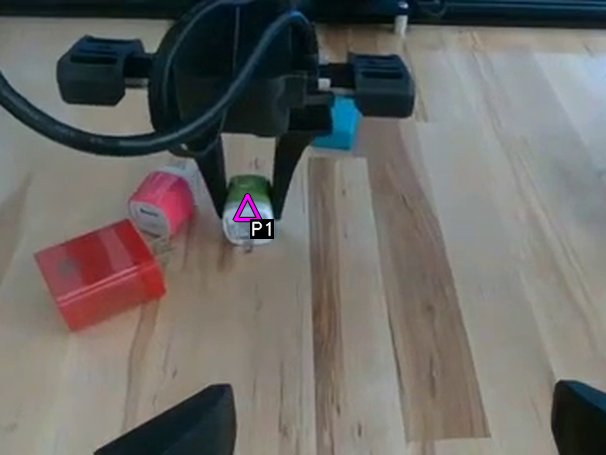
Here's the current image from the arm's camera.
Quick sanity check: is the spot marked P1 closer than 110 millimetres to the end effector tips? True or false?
False.
